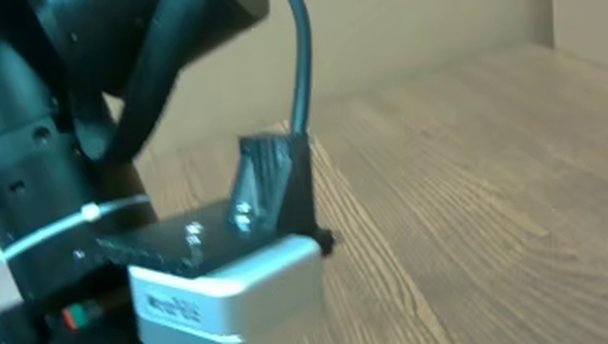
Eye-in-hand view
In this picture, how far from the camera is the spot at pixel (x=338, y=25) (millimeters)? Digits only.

913

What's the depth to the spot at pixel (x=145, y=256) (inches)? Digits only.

6.2

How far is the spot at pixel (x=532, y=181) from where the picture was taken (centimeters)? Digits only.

59.7

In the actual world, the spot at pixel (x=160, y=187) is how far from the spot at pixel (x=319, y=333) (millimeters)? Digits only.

415

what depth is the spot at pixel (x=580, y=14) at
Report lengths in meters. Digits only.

0.832

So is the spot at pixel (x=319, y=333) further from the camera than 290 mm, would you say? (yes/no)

yes

